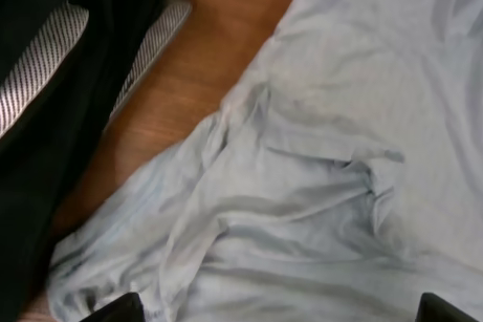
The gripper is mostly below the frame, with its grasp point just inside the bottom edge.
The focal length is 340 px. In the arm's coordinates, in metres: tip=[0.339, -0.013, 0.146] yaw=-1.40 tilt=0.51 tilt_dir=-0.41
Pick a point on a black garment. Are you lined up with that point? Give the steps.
Black garment: at (4, 204)
Where the gripper would land: (218, 228)
Gap right in the image ≈ -0.105 m
Gap up in the image ≈ 0.024 m
Image right, in the arm's axes = (cos(yaw), sin(yaw)) = (cos(-1.40), sin(-1.40)) = (0.170, -0.985)
Image up, in the arm's axes = (-sin(yaw), cos(yaw)) = (0.985, 0.170)
Move = gap right × image right + gap up × image up = -0.105 × (0.170, -0.985) + 0.024 × (0.985, 0.170) = (0.006, 0.108) m
Target = tip + move = (0.339, -0.013) + (0.006, 0.108) = (0.345, 0.095) m
Length of the move = √(0.006² + 0.108²) = 0.108 m
Lined up (within 0.02 m)? 0.108 ≥ 0.02, so no
